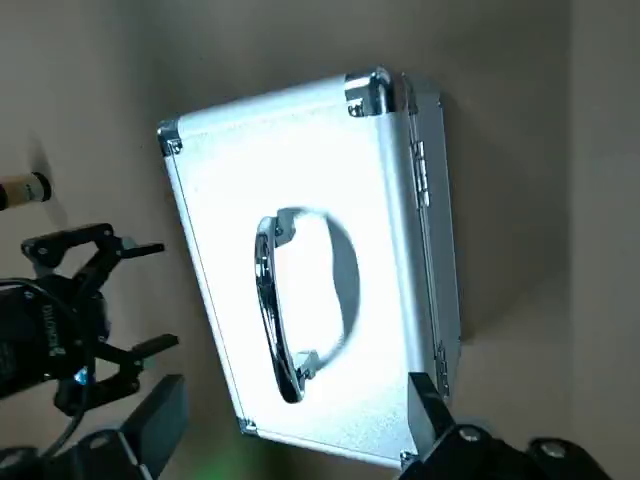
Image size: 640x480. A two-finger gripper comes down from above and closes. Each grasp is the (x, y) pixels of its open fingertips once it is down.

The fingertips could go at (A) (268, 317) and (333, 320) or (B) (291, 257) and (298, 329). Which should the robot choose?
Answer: A

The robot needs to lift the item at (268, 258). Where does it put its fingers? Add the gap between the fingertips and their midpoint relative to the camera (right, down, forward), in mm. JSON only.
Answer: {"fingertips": [[257, 308], [341, 298]], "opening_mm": 59, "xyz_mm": [-14, 37, 229]}

